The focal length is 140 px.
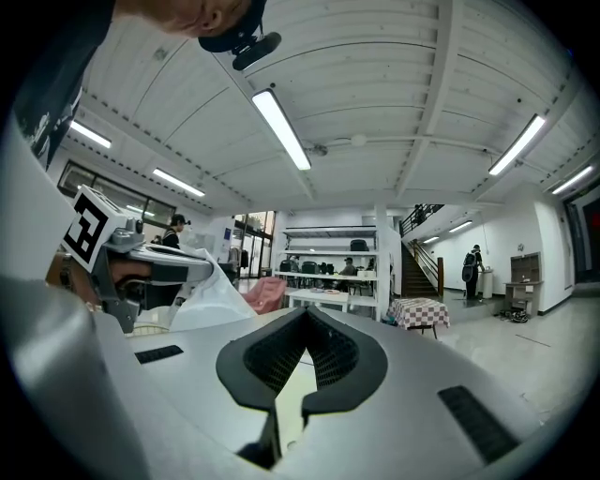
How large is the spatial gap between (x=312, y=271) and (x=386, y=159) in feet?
7.60

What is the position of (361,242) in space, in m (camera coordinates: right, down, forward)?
(0.940, 0.064, 2.384)

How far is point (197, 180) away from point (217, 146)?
125.5 cm

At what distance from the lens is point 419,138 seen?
1.19 meters

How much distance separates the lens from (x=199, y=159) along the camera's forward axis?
2038mm

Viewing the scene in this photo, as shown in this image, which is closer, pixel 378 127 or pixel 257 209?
pixel 378 127

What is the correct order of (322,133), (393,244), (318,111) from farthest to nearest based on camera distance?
1. (393,244)
2. (322,133)
3. (318,111)

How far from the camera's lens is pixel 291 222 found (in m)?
5.44

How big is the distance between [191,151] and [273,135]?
1618 mm

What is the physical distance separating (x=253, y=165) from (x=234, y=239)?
3.56m

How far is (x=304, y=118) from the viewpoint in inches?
56.04

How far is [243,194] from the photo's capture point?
3383 mm

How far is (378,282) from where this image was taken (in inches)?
90.63

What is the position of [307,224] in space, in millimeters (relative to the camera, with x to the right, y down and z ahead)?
(-16, -538, 5336)

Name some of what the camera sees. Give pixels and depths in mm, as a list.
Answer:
- sheet (202,301): 140 mm

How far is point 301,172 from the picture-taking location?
239.4 cm

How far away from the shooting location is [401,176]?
7.191 feet
